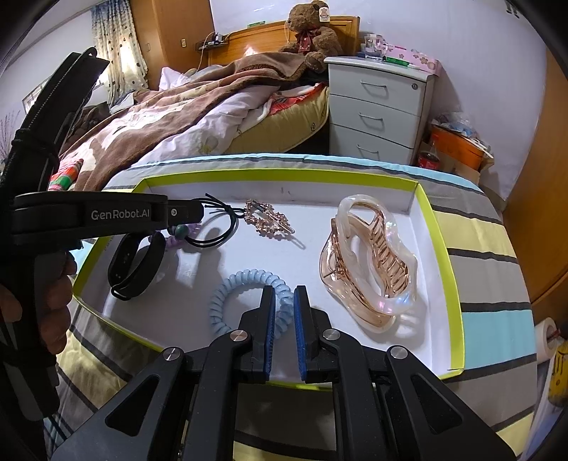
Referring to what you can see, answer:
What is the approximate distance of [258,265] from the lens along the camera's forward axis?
155mm

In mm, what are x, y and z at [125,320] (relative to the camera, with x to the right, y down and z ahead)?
(-124, 65, 131)

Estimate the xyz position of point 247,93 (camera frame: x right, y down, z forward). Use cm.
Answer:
(-11.8, -48.9, 61.5)

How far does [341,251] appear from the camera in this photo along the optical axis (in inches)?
4.32

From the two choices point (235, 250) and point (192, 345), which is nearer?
point (192, 345)

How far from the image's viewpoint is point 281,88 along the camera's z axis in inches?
29.36

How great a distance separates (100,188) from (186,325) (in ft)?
1.614

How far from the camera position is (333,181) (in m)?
0.173

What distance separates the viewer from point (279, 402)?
0.319 ft

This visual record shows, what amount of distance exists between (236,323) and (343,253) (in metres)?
0.078

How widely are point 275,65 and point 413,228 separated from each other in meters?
0.963

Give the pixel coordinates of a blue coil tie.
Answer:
[245,294]

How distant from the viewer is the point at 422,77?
0.455m

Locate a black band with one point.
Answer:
(137,262)

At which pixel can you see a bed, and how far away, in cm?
(185, 117), 62.2 cm

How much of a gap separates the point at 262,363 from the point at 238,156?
0.817ft

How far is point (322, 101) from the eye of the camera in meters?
0.775

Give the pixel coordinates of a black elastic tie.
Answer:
(217, 241)

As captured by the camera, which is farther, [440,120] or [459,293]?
[440,120]

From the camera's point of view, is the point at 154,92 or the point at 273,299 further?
the point at 154,92

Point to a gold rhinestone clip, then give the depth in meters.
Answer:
(270,220), 0.177 meters

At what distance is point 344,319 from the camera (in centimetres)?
12.5
